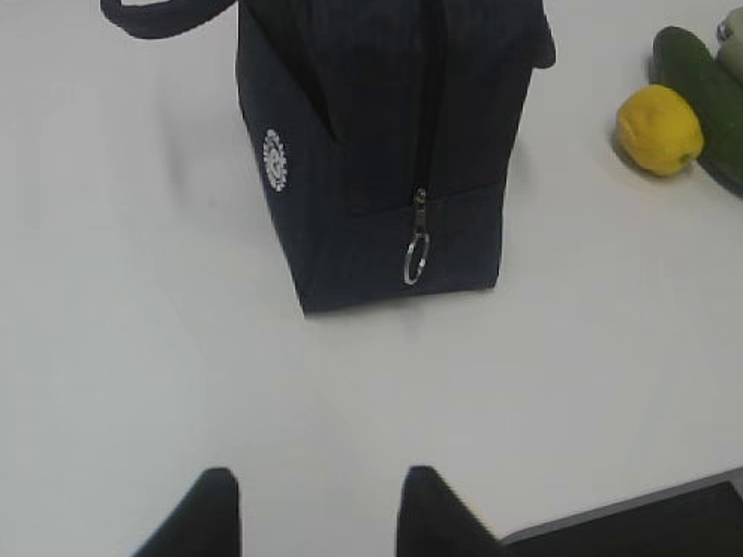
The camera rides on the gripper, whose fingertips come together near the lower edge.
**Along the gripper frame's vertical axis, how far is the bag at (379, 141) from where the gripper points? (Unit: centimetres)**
3.5 cm up

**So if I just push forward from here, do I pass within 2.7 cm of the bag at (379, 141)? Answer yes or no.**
no

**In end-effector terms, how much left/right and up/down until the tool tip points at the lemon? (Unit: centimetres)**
22.0 cm to the right / 2.3 cm up

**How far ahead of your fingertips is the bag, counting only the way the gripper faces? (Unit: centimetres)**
approximately 23.5 cm

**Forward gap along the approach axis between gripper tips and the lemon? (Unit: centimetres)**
approximately 38.7 cm

